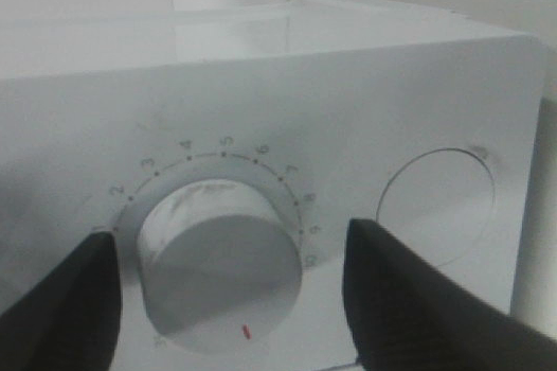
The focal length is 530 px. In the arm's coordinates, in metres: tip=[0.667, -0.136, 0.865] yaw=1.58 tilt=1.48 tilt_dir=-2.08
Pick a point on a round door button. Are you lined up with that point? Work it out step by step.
Round door button: pixel (434, 206)
Spot straight below the gripper: (219, 264)
Offset right in the picture ≈ -0.011 m, ignoring height (the point only appears right of the landing spot because of the viewpoint)
Offset up in the picture ≈ 0.013 m
Picture right, in the arm's axes = (cos(yaw), sin(yaw)) = (cos(1.58), sin(1.58)) = (-0.009, 1.000)
Picture up, in the arm's axes = (-sin(yaw), cos(yaw)) = (-1.000, -0.009)
Move = offset right × picture right + offset up × picture up = -0.011 × (-0.009, 1.000) + 0.013 × (-1.000, -0.009) = (-0.013, -0.011) m
Goal = tip + move = (0.667, -0.136) + (-0.013, -0.011) = (0.654, -0.147) m
Length of the move = √((-0.013)² + (-0.011)²) = 0.017 m
Lined up (within 0.02 m)? 0.017 < 0.02, so yes
